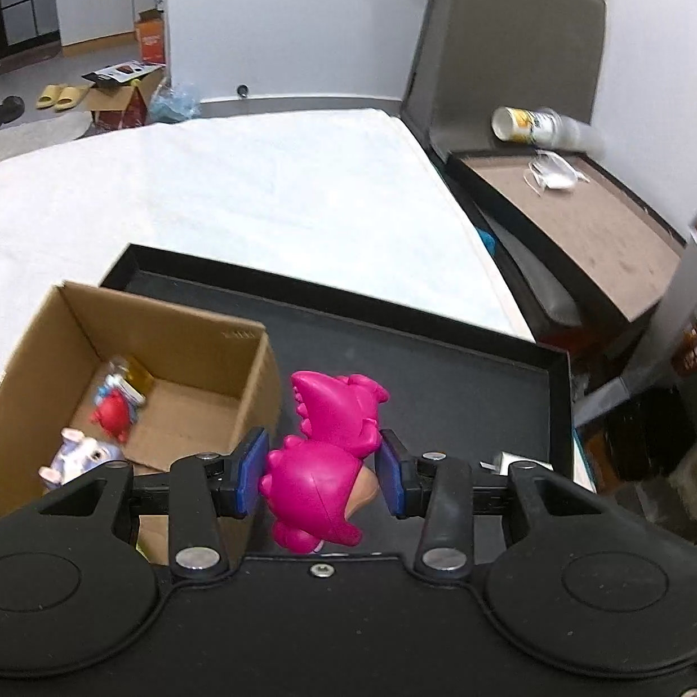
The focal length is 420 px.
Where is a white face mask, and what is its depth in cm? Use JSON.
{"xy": [553, 174], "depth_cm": 59.4}
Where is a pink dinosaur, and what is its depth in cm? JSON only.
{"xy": [340, 408], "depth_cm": 12.5}
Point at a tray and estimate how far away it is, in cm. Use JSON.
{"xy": [474, 393], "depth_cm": 33.4}
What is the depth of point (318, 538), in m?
0.115
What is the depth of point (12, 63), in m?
1.791
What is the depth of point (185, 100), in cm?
118.9
